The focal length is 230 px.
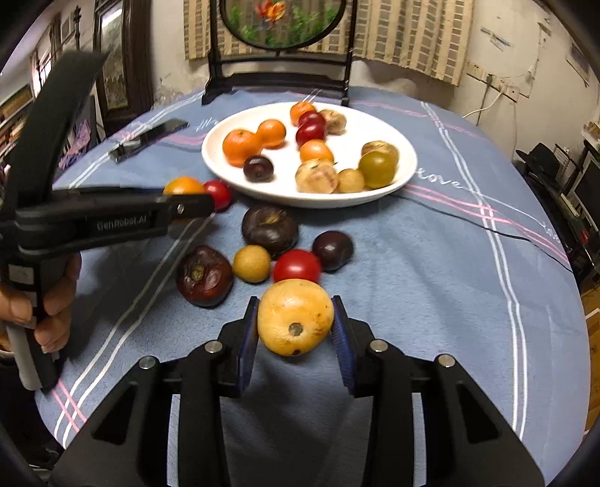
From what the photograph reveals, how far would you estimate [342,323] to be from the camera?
93 millimetres

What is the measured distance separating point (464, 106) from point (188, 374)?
4.368ft

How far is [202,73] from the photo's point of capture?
1.029 metres

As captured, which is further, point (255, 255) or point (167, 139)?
point (167, 139)

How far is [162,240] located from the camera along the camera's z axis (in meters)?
0.183

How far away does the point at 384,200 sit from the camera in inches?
8.70

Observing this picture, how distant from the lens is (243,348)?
0.254ft

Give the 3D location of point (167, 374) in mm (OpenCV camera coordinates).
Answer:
(-46, 46, 63)

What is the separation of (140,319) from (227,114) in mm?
399

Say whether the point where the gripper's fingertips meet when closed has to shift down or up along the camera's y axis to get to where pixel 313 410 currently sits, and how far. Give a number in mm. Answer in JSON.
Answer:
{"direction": "down", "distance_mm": 56}

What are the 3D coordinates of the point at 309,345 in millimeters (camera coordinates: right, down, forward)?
(5, 47, 99)

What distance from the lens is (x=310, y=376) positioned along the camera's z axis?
118 mm

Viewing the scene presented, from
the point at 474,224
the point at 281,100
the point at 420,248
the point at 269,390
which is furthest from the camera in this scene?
the point at 281,100

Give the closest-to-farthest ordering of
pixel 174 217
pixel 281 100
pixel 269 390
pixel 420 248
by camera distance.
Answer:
pixel 269 390
pixel 174 217
pixel 420 248
pixel 281 100

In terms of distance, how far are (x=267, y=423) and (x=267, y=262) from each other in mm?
103

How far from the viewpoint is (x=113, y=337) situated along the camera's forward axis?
0.119 metres

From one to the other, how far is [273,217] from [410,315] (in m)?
0.125

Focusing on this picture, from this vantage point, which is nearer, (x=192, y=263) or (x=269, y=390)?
(x=269, y=390)

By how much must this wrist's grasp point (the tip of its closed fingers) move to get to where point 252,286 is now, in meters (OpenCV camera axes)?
(-0.033, -0.007, 0.028)

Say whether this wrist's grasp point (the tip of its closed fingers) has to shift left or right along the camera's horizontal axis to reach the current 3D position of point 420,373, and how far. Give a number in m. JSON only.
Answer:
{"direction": "right", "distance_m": 0.043}

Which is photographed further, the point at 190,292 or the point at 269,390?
the point at 190,292

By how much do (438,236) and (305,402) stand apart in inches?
7.17

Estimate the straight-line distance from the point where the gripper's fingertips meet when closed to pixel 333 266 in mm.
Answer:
45

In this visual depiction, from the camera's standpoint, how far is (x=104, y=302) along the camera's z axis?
0.444 feet

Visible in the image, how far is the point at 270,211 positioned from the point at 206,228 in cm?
6.2

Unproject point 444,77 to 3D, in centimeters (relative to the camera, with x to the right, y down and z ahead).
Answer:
(63.8, -72.5, 64.7)

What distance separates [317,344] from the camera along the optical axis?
10.2 centimetres
